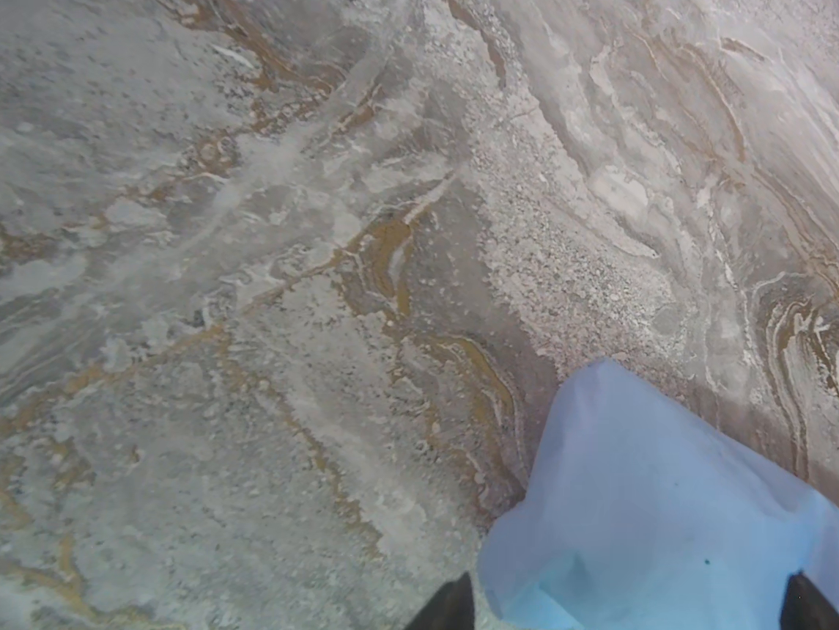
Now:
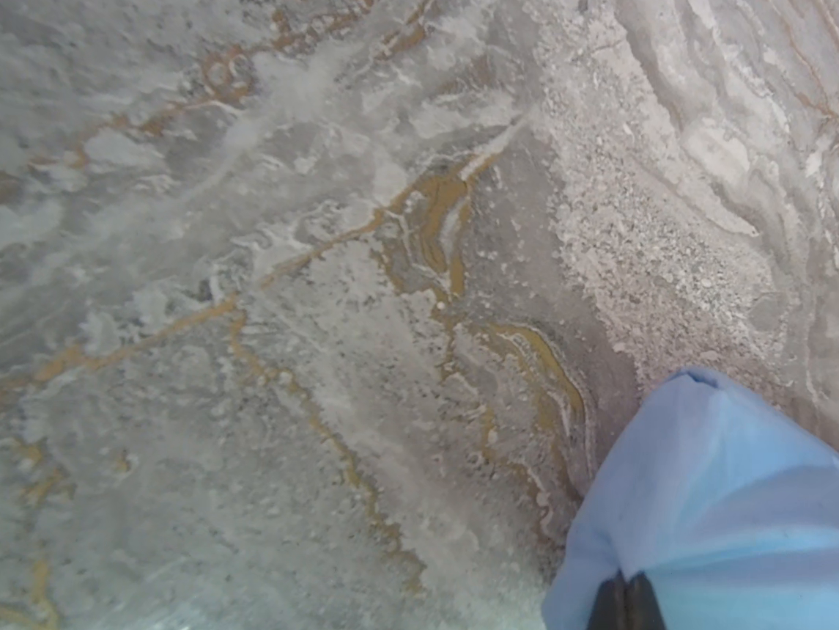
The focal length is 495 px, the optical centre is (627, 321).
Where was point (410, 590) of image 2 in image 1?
[369, 555]
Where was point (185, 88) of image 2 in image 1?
[183, 164]
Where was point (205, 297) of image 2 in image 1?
[198, 323]
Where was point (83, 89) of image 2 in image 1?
[104, 169]
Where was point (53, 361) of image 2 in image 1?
[79, 377]
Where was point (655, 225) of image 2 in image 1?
[569, 252]
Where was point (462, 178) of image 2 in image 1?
[406, 222]
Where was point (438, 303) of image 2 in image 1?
[388, 322]
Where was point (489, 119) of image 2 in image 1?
[427, 175]
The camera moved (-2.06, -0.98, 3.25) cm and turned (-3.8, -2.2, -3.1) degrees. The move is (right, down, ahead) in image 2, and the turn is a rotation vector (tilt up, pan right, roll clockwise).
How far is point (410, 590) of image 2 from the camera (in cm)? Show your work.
Match in image 1: (369, 555)
Lens distortion: small, but non-square pixels can throw off triangulation
Depth ≈ 11.5 cm
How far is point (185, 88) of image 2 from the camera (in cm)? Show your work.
Match in image 1: (183, 164)
Lens distortion: small, but non-square pixels can throw off triangulation
Depth ≈ 10.4 cm
